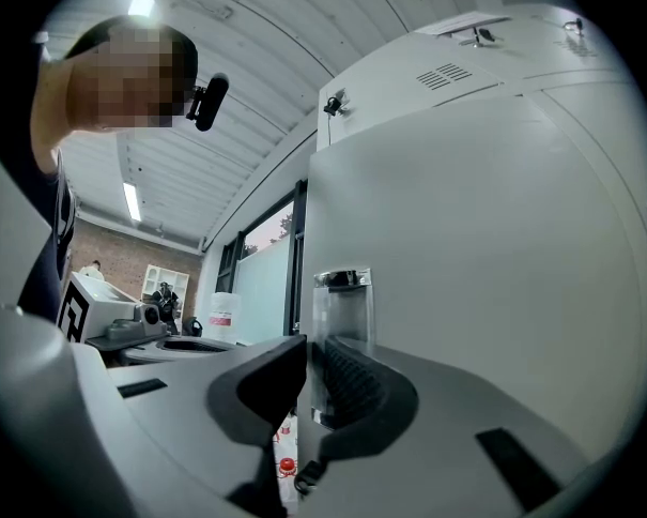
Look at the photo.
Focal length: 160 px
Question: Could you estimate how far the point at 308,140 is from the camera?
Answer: 128cm.

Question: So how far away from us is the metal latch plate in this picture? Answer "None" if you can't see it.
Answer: 11cm.

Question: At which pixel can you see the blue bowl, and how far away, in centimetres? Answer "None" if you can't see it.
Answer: None

